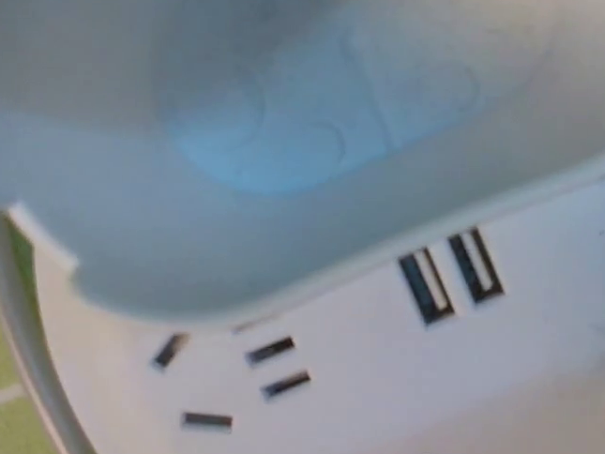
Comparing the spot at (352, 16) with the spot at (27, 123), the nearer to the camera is the spot at (27, 123).
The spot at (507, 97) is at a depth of 12.9 cm.
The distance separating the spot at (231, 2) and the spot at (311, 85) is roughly 1.7 cm.
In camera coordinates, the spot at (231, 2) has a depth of 12.8 cm.
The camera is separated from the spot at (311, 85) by 13.3 cm.
